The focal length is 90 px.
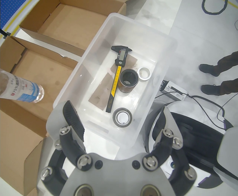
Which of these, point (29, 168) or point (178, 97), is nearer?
point (29, 168)

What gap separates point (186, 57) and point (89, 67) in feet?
4.487

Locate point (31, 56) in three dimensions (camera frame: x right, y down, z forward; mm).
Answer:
(-326, -174, 316)

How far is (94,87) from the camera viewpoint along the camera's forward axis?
298 millimetres

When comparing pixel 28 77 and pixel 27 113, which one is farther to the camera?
pixel 28 77

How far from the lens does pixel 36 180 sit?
24.1 cm

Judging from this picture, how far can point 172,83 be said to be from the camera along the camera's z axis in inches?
38.17

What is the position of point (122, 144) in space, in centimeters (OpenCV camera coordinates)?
(1.1, 9.0, 18.8)

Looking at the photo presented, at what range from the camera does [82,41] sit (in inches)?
12.74

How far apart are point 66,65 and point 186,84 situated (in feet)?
4.108

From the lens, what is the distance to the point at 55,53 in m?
0.256

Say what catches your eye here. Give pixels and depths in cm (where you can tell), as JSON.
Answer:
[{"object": "clear plastic bin", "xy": [167, 55]}, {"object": "water bottle", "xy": [20, 89]}, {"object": "white ring", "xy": [144, 73]}, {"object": "digital caliper", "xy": [116, 78]}, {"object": "dark cylindrical sleeve", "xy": [128, 79], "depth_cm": 28.5}, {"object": "metal bearing ring", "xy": [122, 117]}]

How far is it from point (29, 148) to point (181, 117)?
875 mm

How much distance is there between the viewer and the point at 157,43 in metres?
0.250

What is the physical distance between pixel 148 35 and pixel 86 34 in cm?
23.8

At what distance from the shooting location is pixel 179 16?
118.8cm

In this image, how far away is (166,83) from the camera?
99.3 cm

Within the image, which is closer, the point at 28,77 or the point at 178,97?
the point at 28,77
